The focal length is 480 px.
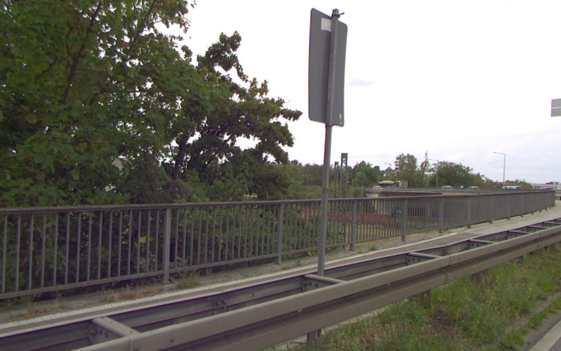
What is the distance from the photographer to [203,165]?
465 inches

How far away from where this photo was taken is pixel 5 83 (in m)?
5.38

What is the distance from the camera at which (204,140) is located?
1089 cm

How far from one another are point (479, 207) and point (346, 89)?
12882 millimetres

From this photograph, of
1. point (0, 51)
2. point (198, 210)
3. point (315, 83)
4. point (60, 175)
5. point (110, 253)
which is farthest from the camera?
point (110, 253)

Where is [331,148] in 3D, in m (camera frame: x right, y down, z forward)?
(0.42, -0.23, 4.22)

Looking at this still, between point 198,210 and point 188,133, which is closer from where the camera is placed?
point 198,210

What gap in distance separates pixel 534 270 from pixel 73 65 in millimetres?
6951

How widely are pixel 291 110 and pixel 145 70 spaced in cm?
537

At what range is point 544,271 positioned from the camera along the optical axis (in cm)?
756

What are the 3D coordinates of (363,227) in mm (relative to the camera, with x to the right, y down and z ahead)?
(1635, 1018, 9989)

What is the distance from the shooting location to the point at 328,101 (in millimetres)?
4248

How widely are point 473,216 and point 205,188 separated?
9.20 m

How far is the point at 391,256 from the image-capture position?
8.96 m

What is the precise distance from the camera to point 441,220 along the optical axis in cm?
1333

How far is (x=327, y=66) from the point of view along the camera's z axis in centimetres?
424

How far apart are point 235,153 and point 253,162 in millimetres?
539

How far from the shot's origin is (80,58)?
567 centimetres

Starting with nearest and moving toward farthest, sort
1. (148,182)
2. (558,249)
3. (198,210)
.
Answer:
(198,210)
(148,182)
(558,249)

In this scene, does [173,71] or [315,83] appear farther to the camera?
[173,71]

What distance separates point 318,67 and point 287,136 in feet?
21.9

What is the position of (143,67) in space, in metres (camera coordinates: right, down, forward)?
(-1.89, -1.45, 6.43)

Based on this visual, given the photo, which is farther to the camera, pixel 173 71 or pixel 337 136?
pixel 173 71
